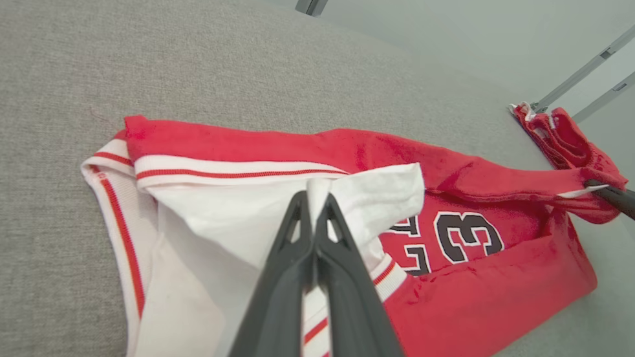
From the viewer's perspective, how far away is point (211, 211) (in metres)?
0.139

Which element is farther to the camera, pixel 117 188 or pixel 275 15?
pixel 275 15

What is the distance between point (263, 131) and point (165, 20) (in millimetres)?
134

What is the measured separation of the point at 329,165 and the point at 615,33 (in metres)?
1.289

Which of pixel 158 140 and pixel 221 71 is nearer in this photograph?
pixel 158 140

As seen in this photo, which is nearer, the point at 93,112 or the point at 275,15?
the point at 93,112

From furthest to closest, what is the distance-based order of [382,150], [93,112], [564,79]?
[564,79]
[382,150]
[93,112]

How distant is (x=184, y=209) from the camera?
13.6 cm

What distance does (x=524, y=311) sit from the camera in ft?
0.777

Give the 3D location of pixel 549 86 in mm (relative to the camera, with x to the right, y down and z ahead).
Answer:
(839, -331, 1109)

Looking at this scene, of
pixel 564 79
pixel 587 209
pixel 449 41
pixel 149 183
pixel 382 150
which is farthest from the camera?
pixel 564 79

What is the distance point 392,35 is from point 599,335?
2.386 ft

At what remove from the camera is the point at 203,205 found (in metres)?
0.140

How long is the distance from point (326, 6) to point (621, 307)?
0.725m

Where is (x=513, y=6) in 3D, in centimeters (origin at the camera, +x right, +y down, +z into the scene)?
(51.1, -44.9, 79.9)

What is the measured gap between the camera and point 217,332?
137mm

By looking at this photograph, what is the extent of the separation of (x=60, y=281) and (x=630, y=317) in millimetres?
529

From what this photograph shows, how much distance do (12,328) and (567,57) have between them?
1374 millimetres

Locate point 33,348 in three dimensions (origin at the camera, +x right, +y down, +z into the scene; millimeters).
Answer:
(-108, 65, 116)

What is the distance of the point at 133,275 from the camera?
0.465 feet

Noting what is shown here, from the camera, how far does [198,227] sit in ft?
0.432

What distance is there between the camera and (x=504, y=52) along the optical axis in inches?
36.56

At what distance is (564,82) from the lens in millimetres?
1105
